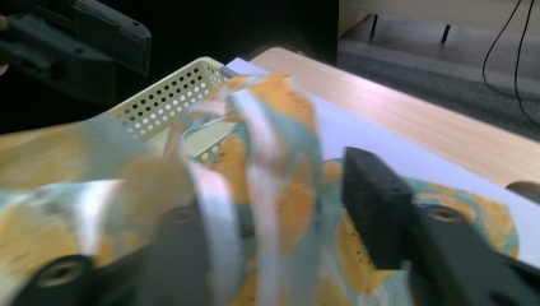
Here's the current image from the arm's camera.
what depth is the surface at (525,24) at
In centimeters, please. Leave out the unit. -> 107.5
The surface at (35,40) is how far from the camera in centimeters? Leave out the unit. -> 10.7
Between the surface at (347,115) and the surface at (35,40), how far is it in centimeters? Leave out the unit. -> 37.9
Which is farther away in this picture, the surface at (296,75) or the surface at (526,66)? -> surface at (526,66)
